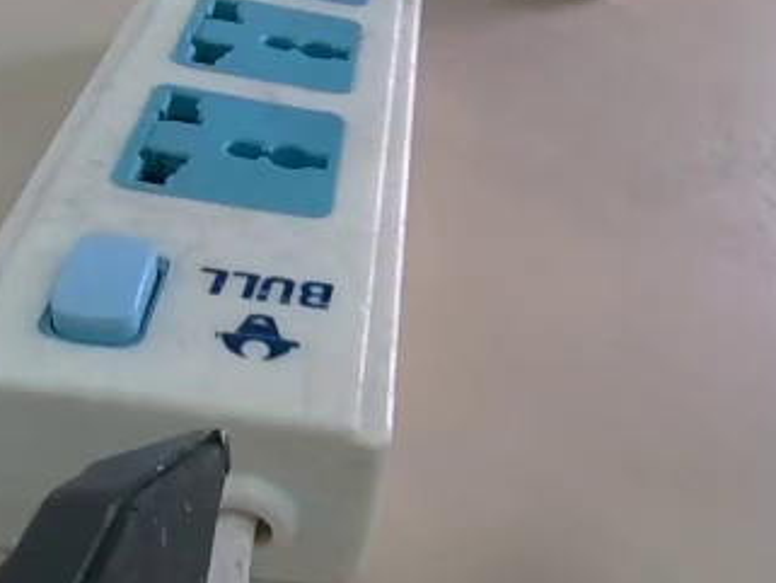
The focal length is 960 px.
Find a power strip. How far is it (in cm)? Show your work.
Pixel: (192, 269)
Edge pixels: (9, 213), (400, 261)
Apparent size = √((400 − 9)² + (261 − 213)²) = 394 px
True size ≈ 5.7 cm
Depth = focal length × true size ÷ apparent size = 960 × 5.7 ÷ 394 = 13.9 cm
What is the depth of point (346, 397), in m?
0.123
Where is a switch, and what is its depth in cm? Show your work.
Pixel: (112, 272)
Edge pixels: (59, 275), (151, 304)
Apparent size = √((151 − 59)² + (304 − 275)²) = 96 px
True size ≈ 1.2 cm
Depth = focal length × true size ÷ apparent size = 960 × 1.2 ÷ 96 = 12.0 cm
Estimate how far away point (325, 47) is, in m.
0.190
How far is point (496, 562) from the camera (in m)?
0.146
